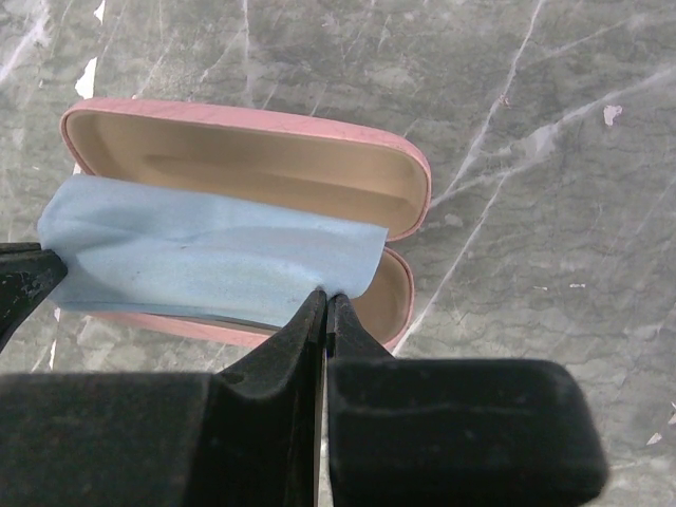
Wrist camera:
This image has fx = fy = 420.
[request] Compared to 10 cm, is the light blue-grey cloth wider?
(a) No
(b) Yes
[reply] (a)
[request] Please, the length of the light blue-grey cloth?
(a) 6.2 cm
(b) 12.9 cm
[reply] (b)
